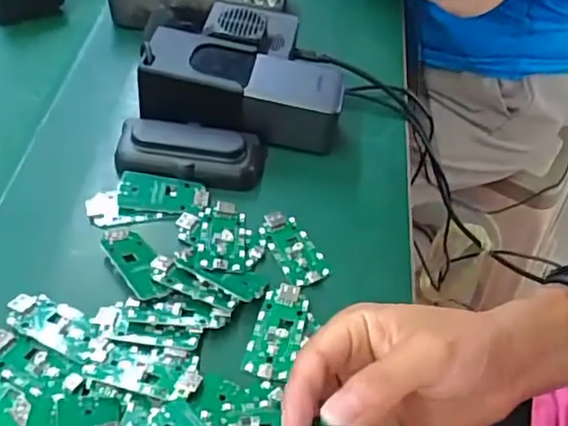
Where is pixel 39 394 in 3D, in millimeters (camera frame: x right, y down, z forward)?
(-135, 101, 346)

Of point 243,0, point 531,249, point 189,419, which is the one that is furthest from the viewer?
point 531,249

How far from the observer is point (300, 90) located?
464 millimetres

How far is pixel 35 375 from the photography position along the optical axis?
35.5 centimetres

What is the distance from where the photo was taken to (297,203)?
0.462m

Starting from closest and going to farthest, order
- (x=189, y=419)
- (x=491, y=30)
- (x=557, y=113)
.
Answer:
(x=189, y=419)
(x=491, y=30)
(x=557, y=113)

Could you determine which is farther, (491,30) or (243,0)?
(491,30)

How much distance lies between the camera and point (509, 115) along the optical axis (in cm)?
72.7

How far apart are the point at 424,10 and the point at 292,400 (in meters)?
0.547

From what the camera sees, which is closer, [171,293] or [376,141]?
[171,293]

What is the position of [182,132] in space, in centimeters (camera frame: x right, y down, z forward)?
(-7.6, -6.0, 46.5)

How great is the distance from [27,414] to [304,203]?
0.755ft

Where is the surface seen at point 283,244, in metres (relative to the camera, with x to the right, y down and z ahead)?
(0.000, 0.023, 0.436)

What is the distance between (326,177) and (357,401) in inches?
9.78

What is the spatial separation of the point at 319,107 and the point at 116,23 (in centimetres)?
23.6

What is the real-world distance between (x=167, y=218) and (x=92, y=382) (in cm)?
13.3

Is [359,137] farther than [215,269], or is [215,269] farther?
[359,137]

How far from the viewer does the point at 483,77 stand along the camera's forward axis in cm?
72.5

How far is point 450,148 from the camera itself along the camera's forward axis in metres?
0.750

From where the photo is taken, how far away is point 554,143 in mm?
803

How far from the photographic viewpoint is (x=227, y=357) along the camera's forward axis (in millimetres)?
375

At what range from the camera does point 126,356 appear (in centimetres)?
36.6

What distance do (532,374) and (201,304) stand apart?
20.3cm
